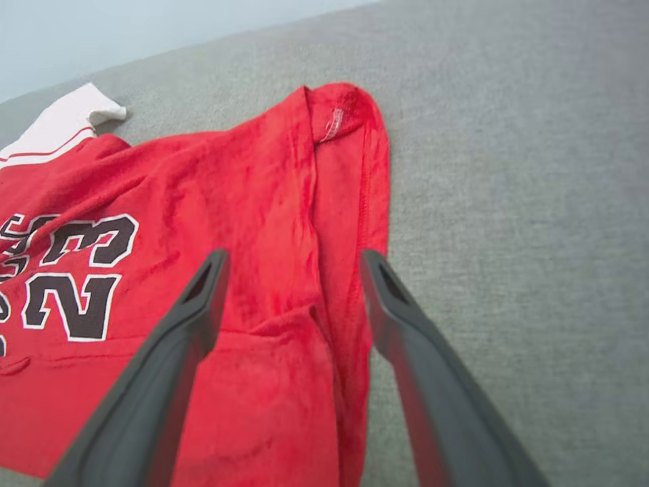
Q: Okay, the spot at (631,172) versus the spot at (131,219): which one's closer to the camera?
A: The spot at (631,172).
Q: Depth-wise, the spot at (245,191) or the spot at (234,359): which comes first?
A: The spot at (234,359).
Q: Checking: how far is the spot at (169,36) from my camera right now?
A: 55.6 cm.
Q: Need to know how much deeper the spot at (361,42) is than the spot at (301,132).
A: 8.1 cm.
